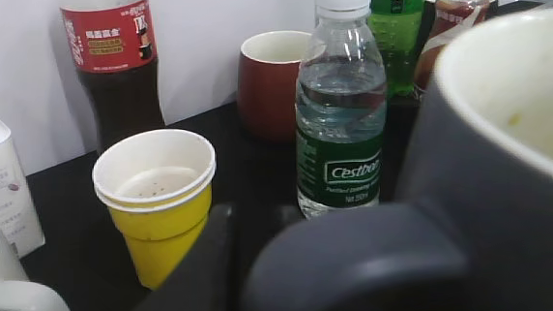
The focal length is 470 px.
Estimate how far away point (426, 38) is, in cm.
49.7
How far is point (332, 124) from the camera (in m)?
0.286
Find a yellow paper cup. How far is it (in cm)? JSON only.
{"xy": [152, 177], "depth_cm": 29.2}
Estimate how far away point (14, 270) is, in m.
0.232
